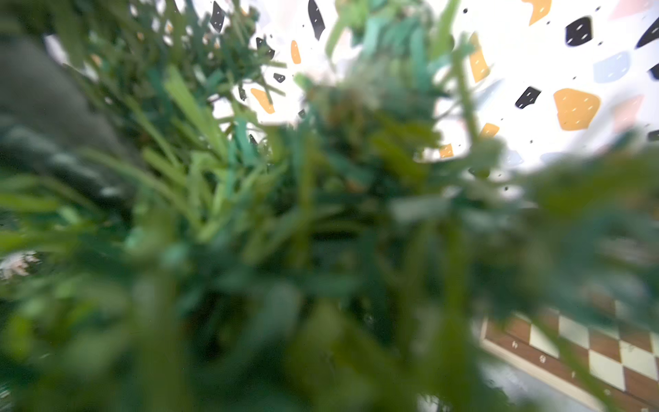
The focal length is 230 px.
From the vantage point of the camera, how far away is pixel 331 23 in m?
0.347

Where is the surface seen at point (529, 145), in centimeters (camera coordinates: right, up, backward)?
(30.4, 8.2, -34.1)

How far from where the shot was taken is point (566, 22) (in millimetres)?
251

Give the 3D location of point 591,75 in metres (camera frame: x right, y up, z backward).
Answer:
(0.312, 0.141, -0.269)

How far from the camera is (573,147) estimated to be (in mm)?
321

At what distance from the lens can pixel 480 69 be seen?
0.308 meters

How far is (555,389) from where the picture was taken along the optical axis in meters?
0.258

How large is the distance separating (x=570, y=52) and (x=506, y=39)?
68 mm

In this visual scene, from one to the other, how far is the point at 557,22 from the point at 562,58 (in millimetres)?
37

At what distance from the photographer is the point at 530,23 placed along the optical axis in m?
0.263

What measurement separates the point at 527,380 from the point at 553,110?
316 millimetres

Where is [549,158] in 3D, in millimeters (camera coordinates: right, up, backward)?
(329, 63, -337)

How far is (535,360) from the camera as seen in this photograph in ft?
0.846

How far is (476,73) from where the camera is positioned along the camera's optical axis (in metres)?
0.312

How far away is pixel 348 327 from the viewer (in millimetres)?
63
